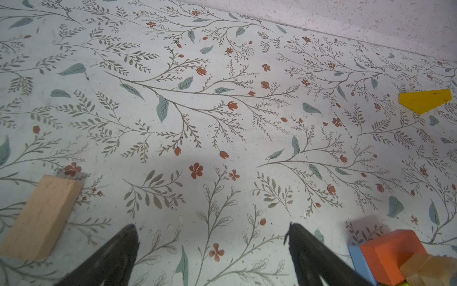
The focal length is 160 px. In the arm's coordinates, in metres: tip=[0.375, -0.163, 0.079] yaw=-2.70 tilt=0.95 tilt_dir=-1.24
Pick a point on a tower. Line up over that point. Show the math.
Tower: at (390, 257)
Spot straight below the gripper: (201, 232)
Error right in the image: about 0.179 m
Error up in the image: about -0.021 m
Image right, in the arm's axes = (cos(yaw), sin(yaw)) = (cos(-2.70), sin(-2.70)) = (-0.904, -0.427)
Image up, in the arm's axes = (-sin(yaw), cos(yaw)) = (0.427, -0.904)
Move = error right * image right + error up * image up = 0.179 * (-0.904, -0.427) + (-0.021) * (0.427, -0.904) = (-0.171, -0.057) m
Goal = tip + move = (0.375, -0.163) + (-0.171, -0.057) = (0.204, -0.220) m
Distance to move = sqrt((-0.171)^2 + (-0.057)^2) = 0.180 m
Lined up before the move (within 0.02 m)? 0.180 >= 0.02, so no
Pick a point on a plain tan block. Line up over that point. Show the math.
Plain tan block: at (40, 217)
Spot straight below the gripper: (201, 232)
Error right in the image: about -0.136 m
Error up in the image: about 0.011 m
Image right, in the arm's axes = (cos(yaw), sin(yaw)) = (cos(-2.70), sin(-2.70)) = (-0.904, -0.427)
Image up, in the arm's axes = (-sin(yaw), cos(yaw)) = (0.427, -0.904)
Move = error right * image right + error up * image up = -0.136 * (-0.904, -0.427) + 0.011 * (0.427, -0.904) = (0.128, 0.048) m
Goal = tip + move = (0.375, -0.163) + (0.128, 0.048) = (0.503, -0.115) m
Distance to move = sqrt(0.128^2 + 0.048^2) = 0.137 m
Lined up before the move (within 0.02 m)? 0.137 >= 0.02, so no
